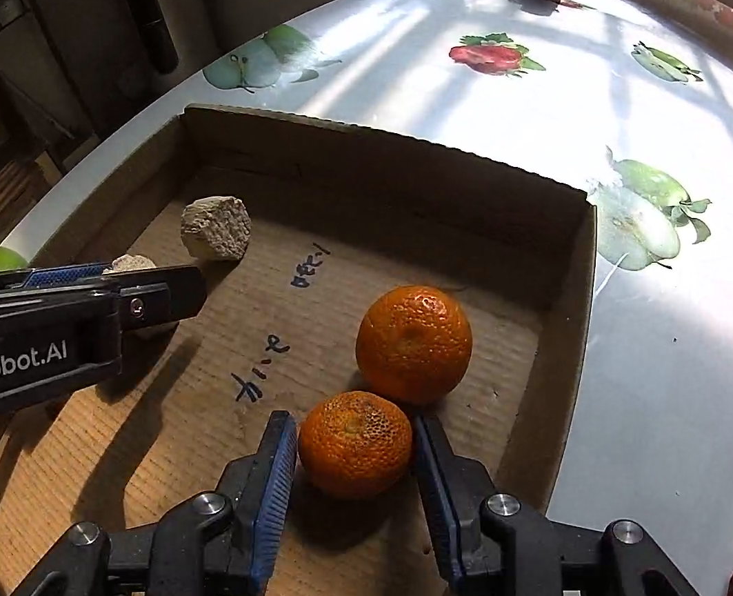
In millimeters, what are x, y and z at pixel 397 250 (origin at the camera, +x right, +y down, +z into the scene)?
(13, -19, 170)

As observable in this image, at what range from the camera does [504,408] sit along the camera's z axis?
0.439 ft

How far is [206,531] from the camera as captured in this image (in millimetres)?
66

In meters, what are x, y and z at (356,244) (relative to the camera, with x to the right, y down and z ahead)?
(-0.004, -0.022, 0.174)

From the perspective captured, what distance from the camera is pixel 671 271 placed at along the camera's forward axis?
159 millimetres

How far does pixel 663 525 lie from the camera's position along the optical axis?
0.341 ft

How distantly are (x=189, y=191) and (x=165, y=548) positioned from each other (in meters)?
0.19

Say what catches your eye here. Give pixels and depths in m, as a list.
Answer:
- table (703, 285): 0.153 m

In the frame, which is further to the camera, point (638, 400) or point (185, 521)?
point (638, 400)

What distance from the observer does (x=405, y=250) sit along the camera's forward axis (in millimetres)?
170

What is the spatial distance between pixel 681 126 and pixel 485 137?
0.540ft

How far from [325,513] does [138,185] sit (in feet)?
0.57

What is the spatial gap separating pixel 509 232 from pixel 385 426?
0.316 feet

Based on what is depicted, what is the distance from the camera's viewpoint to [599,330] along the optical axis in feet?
0.49

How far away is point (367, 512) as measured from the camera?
0.12m

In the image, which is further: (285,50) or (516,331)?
(285,50)

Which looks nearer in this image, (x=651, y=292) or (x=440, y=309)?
(x=440, y=309)

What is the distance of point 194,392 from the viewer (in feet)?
0.47
